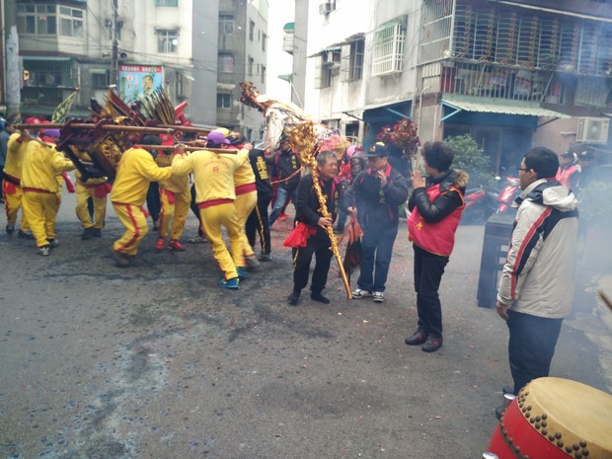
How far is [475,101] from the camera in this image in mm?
14820

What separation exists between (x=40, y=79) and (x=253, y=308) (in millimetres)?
31855

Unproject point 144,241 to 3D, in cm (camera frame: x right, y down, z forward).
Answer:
(-262, 19, 837)

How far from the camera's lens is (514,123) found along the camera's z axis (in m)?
15.7

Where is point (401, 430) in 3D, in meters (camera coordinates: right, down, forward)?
(0.62, 1.31, 3.36)

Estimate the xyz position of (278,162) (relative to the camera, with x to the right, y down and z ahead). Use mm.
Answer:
(-445, -1100, 8430)

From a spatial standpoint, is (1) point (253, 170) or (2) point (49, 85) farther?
(2) point (49, 85)

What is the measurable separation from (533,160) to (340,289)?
3.32 m

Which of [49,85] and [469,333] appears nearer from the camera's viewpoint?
[469,333]

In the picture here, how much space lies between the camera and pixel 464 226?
11.8 metres

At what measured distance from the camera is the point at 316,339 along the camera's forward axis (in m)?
4.80

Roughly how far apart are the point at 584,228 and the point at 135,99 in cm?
730

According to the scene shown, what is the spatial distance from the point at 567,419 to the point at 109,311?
439 cm

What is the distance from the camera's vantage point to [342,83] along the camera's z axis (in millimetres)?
22094

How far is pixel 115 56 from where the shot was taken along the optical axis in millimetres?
25453

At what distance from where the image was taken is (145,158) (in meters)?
6.55

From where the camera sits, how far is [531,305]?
3387 mm

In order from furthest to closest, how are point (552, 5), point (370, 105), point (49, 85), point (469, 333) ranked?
point (49, 85), point (370, 105), point (552, 5), point (469, 333)

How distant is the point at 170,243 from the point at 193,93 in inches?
1224

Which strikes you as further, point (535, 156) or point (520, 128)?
point (520, 128)

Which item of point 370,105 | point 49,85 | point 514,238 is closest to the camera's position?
point 514,238

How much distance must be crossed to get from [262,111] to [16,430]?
705 cm

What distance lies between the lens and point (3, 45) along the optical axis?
2445 cm
